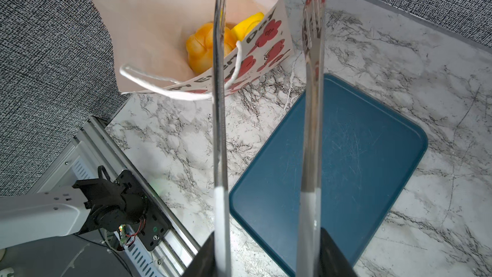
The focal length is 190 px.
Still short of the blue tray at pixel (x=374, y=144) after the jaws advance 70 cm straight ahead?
No
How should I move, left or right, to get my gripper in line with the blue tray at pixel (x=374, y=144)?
Right, I think.
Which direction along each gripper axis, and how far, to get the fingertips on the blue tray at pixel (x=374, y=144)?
Move the gripper 22.6 cm to the right, 11.5 cm down and 29.6 cm forward.
